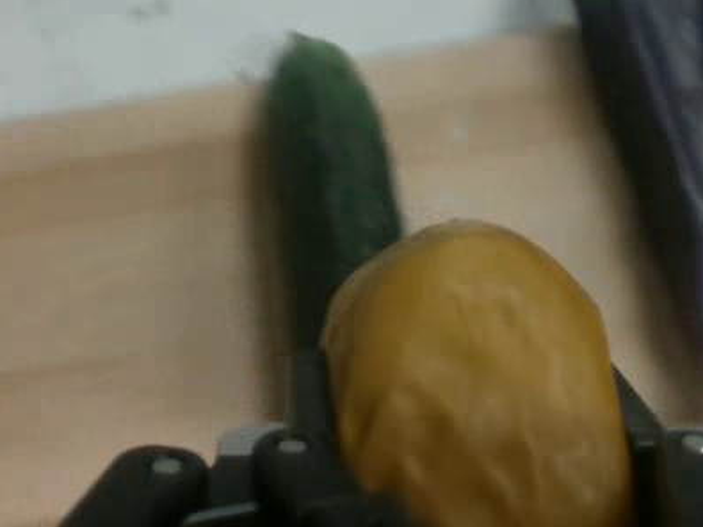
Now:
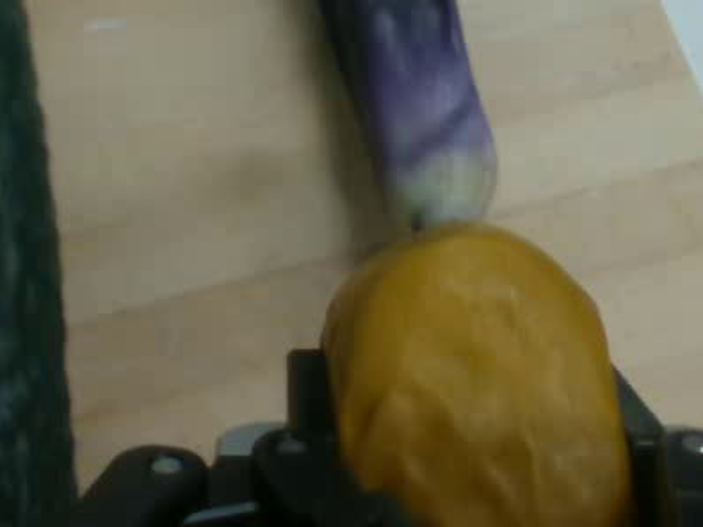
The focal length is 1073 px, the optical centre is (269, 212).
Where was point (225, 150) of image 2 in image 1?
hidden
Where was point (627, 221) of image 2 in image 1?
out of view
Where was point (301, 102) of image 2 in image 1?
[616, 280]
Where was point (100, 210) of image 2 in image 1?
hidden
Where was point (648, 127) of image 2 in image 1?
out of view
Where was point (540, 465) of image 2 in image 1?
moved
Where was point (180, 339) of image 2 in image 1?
hidden
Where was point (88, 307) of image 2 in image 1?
hidden
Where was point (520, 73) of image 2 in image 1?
out of view
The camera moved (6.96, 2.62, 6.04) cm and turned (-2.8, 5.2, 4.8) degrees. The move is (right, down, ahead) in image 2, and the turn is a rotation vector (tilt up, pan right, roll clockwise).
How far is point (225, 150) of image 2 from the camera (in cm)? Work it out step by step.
Match in image 1: hidden, so can't triangulate
Estimated depth ≈ 28.3 cm
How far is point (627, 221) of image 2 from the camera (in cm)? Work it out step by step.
Match in image 1: out of view, so can't triangulate
Estimated depth ≈ 27.9 cm
